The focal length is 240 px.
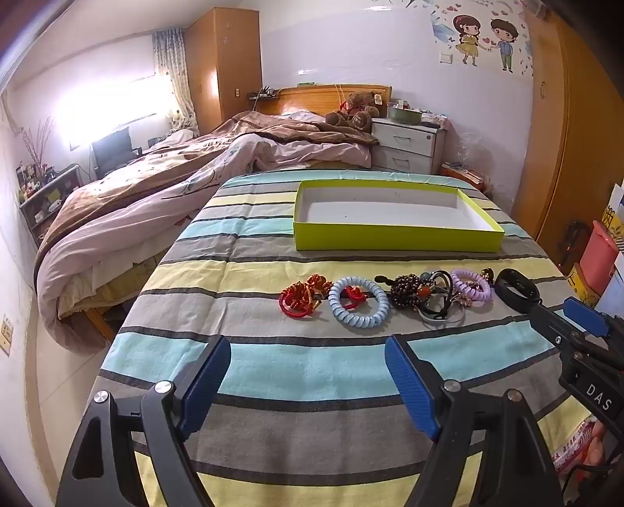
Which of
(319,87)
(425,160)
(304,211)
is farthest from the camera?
(319,87)

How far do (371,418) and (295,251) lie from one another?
0.19 meters

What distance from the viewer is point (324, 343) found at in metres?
0.17

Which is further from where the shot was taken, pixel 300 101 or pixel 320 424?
pixel 300 101

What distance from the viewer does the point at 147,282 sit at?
232mm

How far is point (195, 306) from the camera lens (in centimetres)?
20.2

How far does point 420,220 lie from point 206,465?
0.37 meters

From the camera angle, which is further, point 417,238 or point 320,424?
point 417,238

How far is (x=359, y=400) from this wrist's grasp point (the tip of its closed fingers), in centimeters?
5.9

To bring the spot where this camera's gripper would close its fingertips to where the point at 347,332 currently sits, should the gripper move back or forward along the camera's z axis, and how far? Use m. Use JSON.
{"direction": "forward", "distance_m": 0.052}

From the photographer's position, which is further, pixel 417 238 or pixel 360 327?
pixel 417 238

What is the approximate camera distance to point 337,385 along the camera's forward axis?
0.15m

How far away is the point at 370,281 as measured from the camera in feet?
0.70

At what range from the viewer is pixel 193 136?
85.36 inches

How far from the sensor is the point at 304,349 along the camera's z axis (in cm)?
17.1

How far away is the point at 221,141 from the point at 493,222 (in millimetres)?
1652

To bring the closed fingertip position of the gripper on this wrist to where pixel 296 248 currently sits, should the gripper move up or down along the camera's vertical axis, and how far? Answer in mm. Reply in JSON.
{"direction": "up", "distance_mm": 62}

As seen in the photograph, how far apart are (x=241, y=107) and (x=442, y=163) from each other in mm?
1985

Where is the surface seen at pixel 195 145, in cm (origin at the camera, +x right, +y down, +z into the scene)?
(-84.9, -95.4, 146.6)

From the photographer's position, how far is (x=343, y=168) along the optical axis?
118.5 centimetres

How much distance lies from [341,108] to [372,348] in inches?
76.42

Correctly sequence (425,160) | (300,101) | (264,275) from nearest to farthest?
(264,275)
(425,160)
(300,101)

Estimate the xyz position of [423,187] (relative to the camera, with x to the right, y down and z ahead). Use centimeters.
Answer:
(19.3, -14.4, 35.5)

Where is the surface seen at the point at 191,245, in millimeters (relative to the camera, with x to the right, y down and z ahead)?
(-152, -35, 281)

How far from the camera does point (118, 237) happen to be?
473 millimetres

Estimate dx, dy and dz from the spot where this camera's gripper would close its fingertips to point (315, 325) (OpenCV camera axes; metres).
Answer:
(0.005, 0.007, 0.058)
